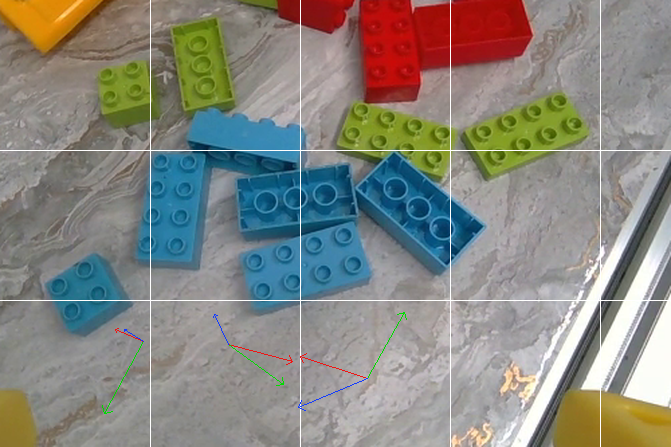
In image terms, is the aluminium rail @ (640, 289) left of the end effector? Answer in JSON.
{"result": false}
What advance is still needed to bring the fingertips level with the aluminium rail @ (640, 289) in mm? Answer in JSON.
{"result_mm": 169}
